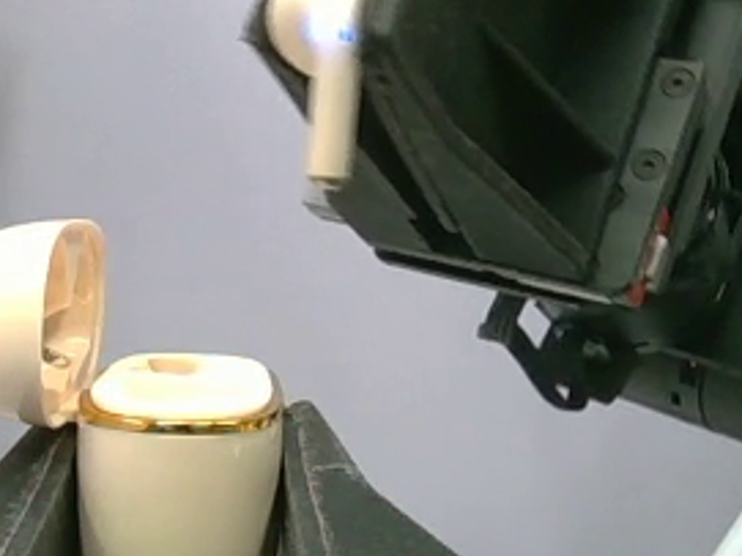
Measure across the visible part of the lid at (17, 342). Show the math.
Real span ≈ 2.2 cm
Edge pixels: (12, 418), (27, 224)
Span in pixels = sqrt((27 - 12)^2 + (418 - 224)^2) = 195 px
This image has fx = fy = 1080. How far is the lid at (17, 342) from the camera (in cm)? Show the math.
Depth = focal length * real span / span in pixels = 1080 * 2.2 / 195 = 12.2 cm
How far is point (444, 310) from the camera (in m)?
0.72
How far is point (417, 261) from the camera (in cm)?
23.0
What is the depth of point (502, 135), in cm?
19.0
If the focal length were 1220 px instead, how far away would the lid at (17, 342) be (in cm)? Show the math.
Depth = focal length * real span / span in pixels = 1220 * 2.2 / 195 = 13.8 cm
